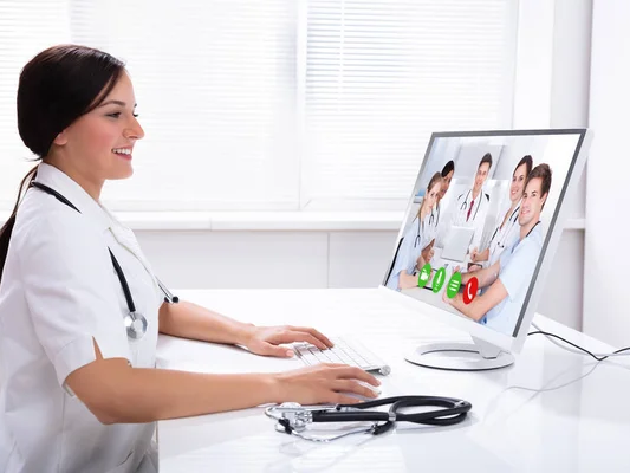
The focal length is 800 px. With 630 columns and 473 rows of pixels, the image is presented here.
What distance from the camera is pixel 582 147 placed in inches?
48.5

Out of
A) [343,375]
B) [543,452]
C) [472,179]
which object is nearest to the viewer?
[543,452]

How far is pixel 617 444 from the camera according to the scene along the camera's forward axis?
103 cm

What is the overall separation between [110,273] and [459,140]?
0.72 meters

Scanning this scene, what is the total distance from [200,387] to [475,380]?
1.53ft

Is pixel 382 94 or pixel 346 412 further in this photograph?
pixel 382 94

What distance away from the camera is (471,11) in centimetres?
330

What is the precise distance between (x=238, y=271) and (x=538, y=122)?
1.31 meters

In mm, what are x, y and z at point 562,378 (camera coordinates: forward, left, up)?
(1340, -413, -238)

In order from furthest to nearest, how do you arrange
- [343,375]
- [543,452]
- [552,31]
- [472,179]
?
[552,31], [472,179], [343,375], [543,452]

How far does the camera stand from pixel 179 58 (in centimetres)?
311

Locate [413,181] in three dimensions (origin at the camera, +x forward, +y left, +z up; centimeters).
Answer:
(334, -41, 23)

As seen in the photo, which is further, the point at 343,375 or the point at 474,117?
the point at 474,117

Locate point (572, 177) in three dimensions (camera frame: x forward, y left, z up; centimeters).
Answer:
(123, -39, 9)

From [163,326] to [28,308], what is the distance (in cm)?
49

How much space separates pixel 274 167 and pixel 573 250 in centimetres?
123

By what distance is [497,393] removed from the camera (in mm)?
1253

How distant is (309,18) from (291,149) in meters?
0.53

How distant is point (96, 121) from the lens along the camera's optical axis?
1336 millimetres

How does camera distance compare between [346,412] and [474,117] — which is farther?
[474,117]

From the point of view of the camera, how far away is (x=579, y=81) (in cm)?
308

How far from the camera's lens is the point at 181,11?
308cm

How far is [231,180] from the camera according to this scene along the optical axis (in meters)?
3.22
